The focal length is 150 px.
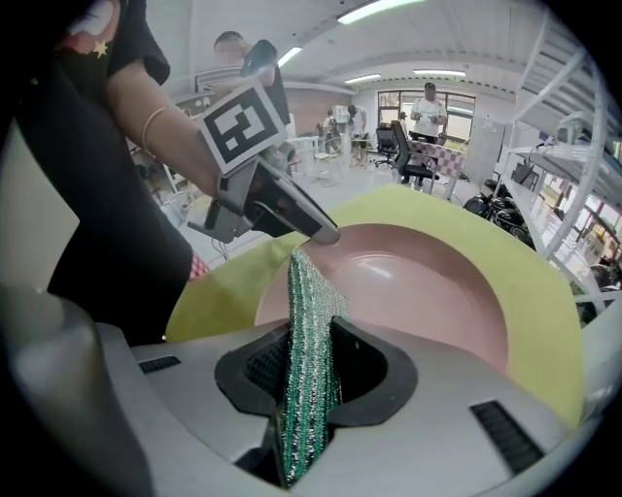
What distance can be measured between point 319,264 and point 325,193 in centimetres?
224.9

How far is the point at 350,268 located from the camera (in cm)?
19.0

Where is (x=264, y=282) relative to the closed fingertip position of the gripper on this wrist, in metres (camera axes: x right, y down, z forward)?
(-0.062, -0.006, 0.076)

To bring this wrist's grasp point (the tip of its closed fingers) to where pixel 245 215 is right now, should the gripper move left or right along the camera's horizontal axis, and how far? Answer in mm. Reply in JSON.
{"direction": "left", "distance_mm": 74}

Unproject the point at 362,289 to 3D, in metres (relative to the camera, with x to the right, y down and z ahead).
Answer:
(0.054, 0.052, 0.169)

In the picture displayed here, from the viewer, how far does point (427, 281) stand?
0.17 m

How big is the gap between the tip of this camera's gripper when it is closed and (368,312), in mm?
79

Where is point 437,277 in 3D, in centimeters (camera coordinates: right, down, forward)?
(16.4, 4.2, 16.5)

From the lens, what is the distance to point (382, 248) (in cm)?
20.3

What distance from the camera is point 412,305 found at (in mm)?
148

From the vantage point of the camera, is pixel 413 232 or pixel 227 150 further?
pixel 413 232

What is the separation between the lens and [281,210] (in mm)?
145

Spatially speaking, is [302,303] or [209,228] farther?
[209,228]

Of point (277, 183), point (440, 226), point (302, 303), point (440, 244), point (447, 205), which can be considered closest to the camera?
point (302, 303)

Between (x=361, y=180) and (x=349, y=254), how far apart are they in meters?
2.94

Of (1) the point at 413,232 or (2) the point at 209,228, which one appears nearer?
(2) the point at 209,228

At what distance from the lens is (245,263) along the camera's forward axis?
20.9 cm

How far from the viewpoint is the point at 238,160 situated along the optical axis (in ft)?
0.34

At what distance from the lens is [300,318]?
8.4 cm

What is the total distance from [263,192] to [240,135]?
56 mm

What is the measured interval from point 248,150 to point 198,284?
201 millimetres

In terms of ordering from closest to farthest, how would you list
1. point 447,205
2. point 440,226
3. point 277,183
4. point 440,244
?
point 277,183, point 440,244, point 440,226, point 447,205

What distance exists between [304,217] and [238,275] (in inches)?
5.08

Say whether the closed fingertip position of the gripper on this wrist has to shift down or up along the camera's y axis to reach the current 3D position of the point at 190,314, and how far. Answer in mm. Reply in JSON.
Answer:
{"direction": "down", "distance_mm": 39}

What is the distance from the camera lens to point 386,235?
0.20 m

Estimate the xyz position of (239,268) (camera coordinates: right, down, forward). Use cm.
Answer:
(-11.6, 3.2, 20.2)

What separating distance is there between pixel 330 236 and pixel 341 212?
0.492 ft
